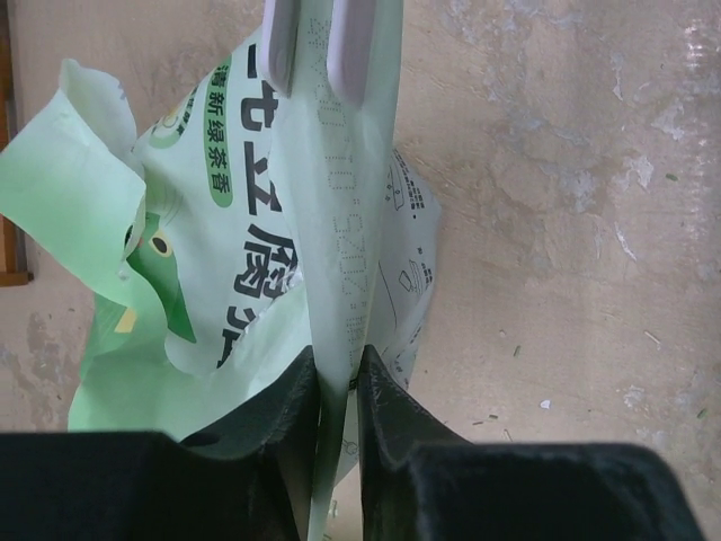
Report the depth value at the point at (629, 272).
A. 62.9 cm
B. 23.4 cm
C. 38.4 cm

B.

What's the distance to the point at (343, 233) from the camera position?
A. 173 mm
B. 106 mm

B.

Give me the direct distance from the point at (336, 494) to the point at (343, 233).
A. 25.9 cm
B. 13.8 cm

A.

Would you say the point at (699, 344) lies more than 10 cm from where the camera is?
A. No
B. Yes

B.

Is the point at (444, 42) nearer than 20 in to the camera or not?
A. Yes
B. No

A.

